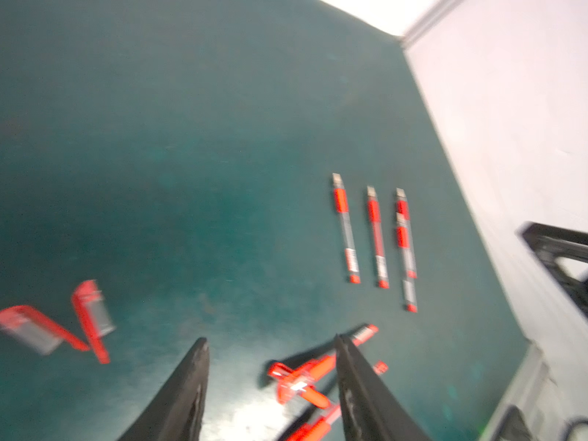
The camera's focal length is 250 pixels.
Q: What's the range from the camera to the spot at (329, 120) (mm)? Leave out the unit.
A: 376
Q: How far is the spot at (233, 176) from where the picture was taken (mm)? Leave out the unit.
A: 252
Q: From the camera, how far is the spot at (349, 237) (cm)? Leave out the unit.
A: 32
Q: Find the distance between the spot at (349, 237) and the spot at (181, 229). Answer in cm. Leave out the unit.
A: 20
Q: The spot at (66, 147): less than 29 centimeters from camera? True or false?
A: True.
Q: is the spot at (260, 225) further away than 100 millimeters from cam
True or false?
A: True.
